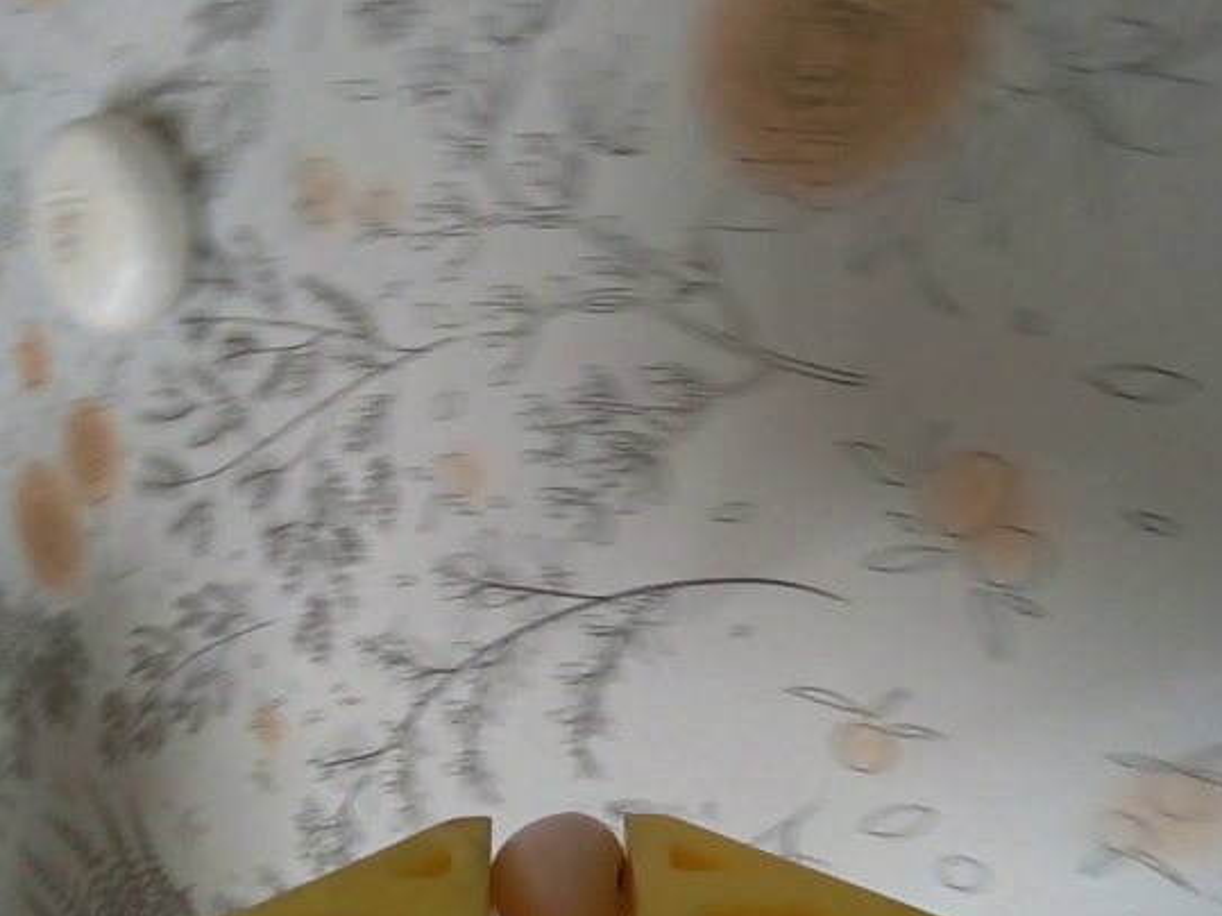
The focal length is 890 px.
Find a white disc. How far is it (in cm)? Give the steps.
Position in the image: (107, 218)
Edges: (85, 119), (143, 324)
Size in pixels = sqrt((143 - 85)**2 + (324 - 119)**2) = 213 px
Physical size ~ 4.6 cm
Distance = focal length * physical size / size in pixels = 890 * 4.6 / 213 = 19.2 cm
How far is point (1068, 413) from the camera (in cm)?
11.4
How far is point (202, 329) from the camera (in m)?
0.215
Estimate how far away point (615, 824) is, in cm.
16.8
